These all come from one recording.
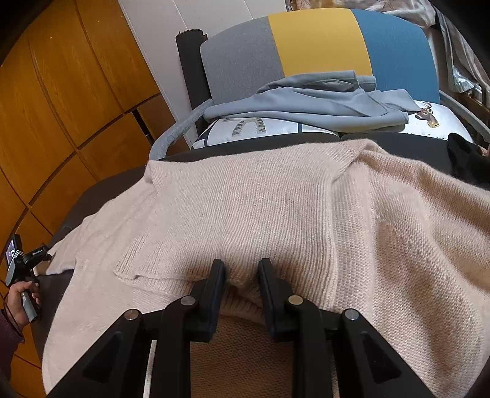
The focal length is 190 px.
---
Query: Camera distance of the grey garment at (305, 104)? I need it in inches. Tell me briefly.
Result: 19.2 in.
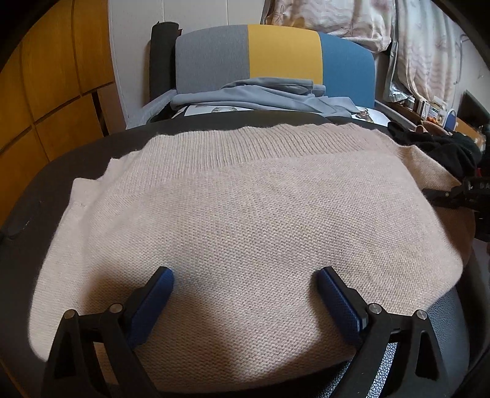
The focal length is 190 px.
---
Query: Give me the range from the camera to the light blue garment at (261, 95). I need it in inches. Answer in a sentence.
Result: I'd say 25.3 in.
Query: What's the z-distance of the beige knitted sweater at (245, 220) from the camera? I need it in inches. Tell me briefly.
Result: 4.9 in or so.
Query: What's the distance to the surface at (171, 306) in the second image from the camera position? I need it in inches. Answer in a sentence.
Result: I'd estimate 3.6 in.
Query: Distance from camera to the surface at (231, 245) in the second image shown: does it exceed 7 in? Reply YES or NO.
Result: NO.
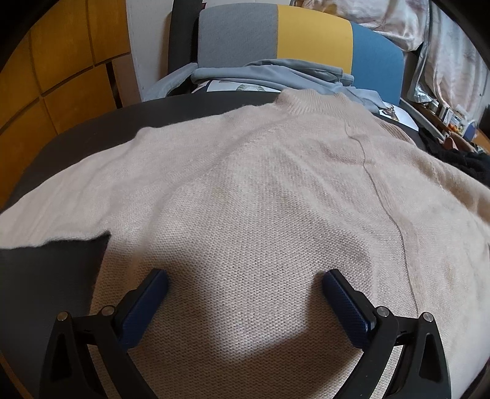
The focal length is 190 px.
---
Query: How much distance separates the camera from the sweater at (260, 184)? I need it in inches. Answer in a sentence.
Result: The sweater at (260, 184) sits about 5.7 in away.
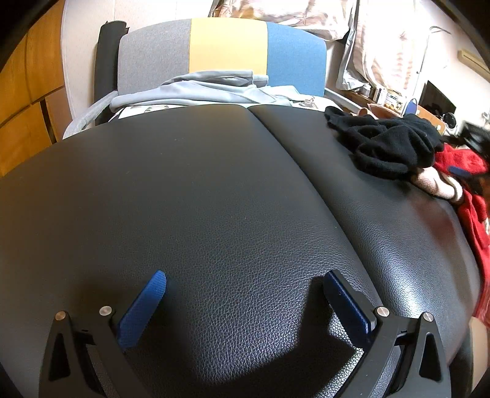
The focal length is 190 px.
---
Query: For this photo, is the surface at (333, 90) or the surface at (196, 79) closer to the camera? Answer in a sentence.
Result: That's the surface at (196, 79).
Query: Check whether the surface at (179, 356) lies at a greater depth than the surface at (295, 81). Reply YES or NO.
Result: NO.
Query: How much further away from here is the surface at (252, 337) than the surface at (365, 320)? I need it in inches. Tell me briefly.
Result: Roughly 1.2 in.
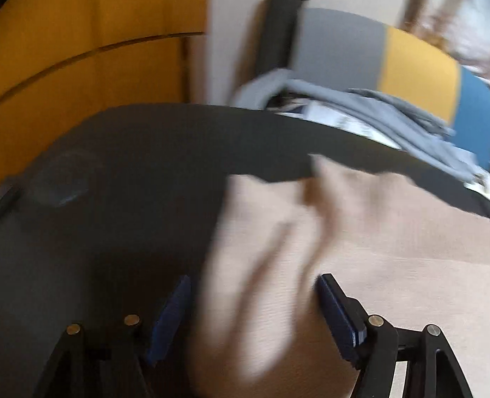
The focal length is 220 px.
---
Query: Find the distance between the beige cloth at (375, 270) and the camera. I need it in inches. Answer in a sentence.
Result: The beige cloth at (375, 270) sits about 4.5 in away.
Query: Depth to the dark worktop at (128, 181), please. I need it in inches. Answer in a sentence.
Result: It's 8.3 in away.
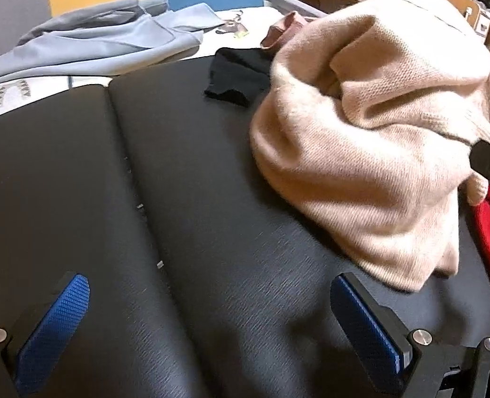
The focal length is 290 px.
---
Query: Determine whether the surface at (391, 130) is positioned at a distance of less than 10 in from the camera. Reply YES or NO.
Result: YES.
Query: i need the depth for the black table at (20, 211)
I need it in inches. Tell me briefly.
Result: Depth: 8.9 in.
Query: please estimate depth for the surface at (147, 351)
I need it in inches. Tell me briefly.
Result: 6.8 in or so.
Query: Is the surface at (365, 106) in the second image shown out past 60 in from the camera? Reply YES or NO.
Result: NO.
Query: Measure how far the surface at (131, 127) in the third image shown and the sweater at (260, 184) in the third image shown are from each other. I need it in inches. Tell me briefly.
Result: Just about 10.4 in.
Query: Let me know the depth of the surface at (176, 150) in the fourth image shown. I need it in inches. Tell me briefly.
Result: Around 8.5 in.
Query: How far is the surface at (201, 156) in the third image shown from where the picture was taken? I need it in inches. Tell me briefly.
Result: 6.8 in from the camera.
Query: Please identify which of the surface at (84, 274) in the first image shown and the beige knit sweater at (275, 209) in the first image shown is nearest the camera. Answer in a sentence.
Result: The nearer one is the beige knit sweater at (275, 209) in the first image shown.
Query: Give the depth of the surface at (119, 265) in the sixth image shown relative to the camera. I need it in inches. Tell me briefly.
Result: Roughly 8.2 in from the viewpoint.
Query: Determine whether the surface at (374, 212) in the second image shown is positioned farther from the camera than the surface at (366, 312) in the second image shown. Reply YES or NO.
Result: YES.
